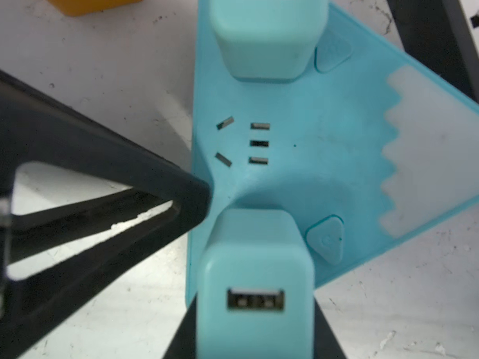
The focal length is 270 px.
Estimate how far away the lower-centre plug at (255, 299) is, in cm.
5.9
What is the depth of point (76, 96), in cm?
13.3
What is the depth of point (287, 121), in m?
0.100
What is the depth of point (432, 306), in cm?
15.1
